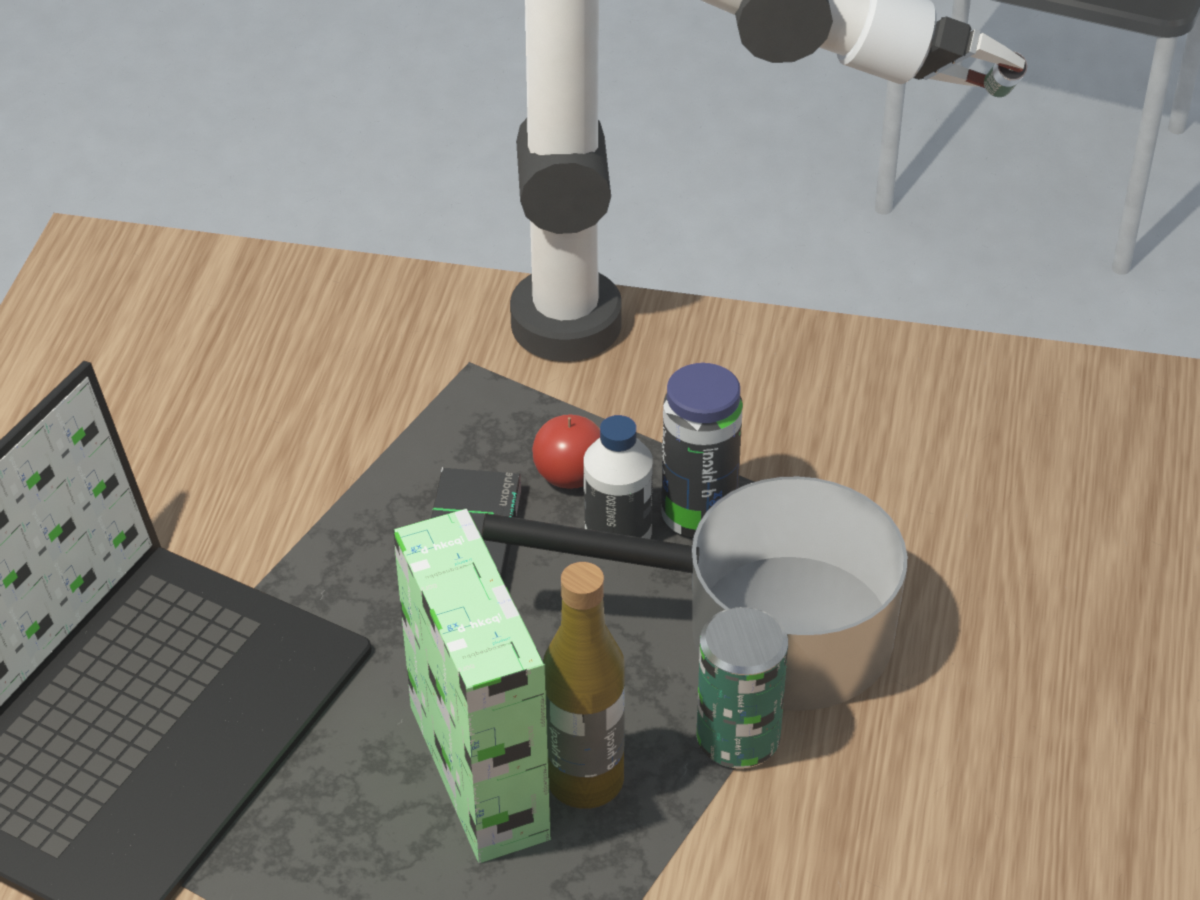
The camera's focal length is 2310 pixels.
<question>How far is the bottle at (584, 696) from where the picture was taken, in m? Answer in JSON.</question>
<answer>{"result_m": 1.68}</answer>
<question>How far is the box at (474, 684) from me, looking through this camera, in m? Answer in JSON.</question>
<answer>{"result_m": 1.59}</answer>
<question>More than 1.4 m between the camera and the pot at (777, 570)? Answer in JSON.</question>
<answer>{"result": true}</answer>
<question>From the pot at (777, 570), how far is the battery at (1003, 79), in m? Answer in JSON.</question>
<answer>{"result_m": 0.46}</answer>
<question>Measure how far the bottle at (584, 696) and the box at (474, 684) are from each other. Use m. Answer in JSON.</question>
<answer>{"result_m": 0.11}</answer>
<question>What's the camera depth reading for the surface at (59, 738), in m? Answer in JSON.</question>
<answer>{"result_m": 1.81}</answer>
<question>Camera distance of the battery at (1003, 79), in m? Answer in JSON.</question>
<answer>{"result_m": 1.97}</answer>
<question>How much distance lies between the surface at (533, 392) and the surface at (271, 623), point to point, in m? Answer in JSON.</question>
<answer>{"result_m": 0.35}</answer>
